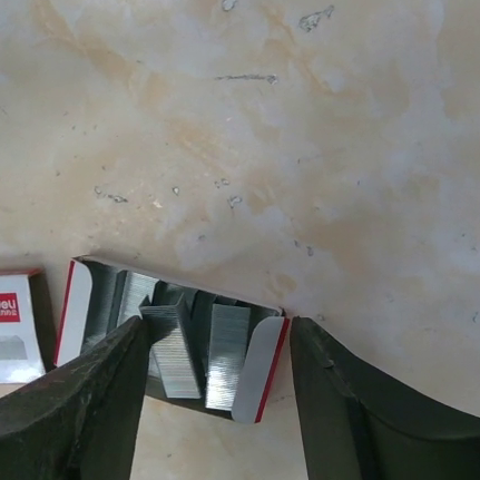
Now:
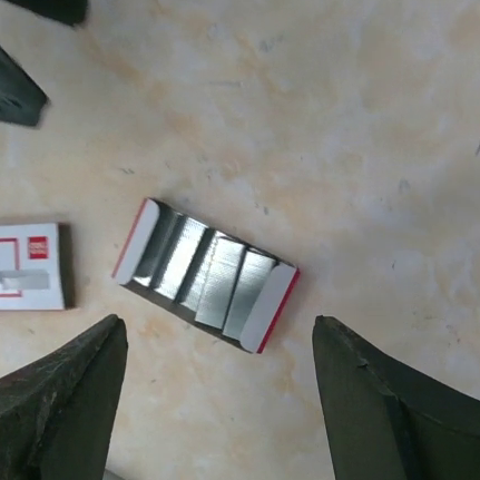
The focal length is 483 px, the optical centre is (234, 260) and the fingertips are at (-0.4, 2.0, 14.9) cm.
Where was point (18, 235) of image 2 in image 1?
out of view
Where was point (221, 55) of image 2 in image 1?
[243, 35]
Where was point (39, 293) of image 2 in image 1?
[13, 364]
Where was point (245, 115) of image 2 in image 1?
[280, 122]
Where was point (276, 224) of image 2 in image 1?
[322, 269]
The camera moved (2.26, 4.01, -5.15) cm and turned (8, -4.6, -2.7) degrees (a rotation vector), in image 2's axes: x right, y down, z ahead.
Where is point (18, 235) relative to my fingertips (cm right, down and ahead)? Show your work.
Match in image 1: out of view, so can't triangulate
Depth ≈ 21.3 cm
Right of the camera = (x − centre x) × depth ÷ focal length = (18 − 234) × 21.3 ÷ 483 = -9.5 cm
Down from the camera = (y − centre y) × depth ÷ focal length = (235 − 260) × 21.3 ÷ 483 = -1.1 cm
Offset = (right, down, depth) − fingertips = (-9.5, -1.1, 21.3) − (-0.4, 2.0, 14.9) = (-9.1, -3.1, 6.4) cm
Between the fingers? no
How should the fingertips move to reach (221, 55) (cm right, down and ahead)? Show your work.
Match in image 1: (243, 35)
Lens distortion: small
With the camera's turn undone = (243, 35) rotated by (-8, 4.6, 2.7) degrees = (289, 113)
Parallax in x = 289 − 221 = 68 px
Pixels from centre = 289 − 234 = 55 px
Depth = (focal length × move right − pixels from centre × move ahead) ÷ parallax = (483 × 2.26 − 55 × (-5.15)) ÷ 68 = (1091.58 − (-283.25)) ÷ 68 = 1374.83 ÷ 68 = 20.2 cm
Right of the camera = (x − centre x) × depth ÷ focal length = (221 − 234) × 20.2 ÷ 483 = -0.5 cm
Down from the camera = (y − centre y) × depth ÷ focal length = (55 − 260) × 20.2 ÷ 483 = -8.6 cm
Offset = (right, down, depth) − fingertips = (-0.5, -8.6, 20.2) − (-0.4, 2.0, 14.9) = (-0.1, -10.6, 5.3) cm
Between the fingers? no
